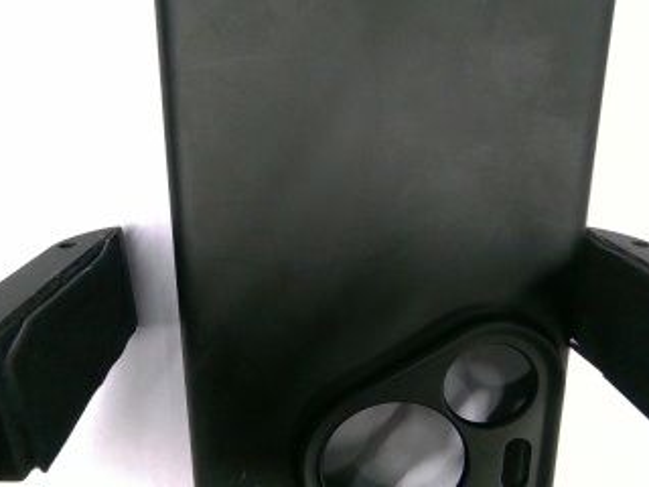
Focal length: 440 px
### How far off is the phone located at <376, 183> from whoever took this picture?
Depth: 7.1 cm.

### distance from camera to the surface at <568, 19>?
Around 6.8 cm.

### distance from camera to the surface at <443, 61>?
It's 6.8 cm away.

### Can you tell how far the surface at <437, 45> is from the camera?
It's 6.7 cm away.

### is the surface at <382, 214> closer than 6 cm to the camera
No.

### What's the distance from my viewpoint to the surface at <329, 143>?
The surface at <329, 143> sits about 6.9 cm away.

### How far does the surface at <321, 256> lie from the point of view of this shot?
It's 7.4 cm away.

